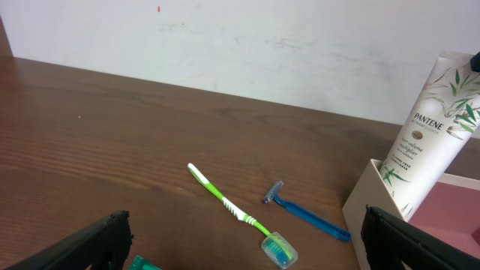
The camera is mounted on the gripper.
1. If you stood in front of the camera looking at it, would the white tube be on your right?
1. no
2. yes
1
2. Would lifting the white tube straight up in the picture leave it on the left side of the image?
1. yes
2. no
2
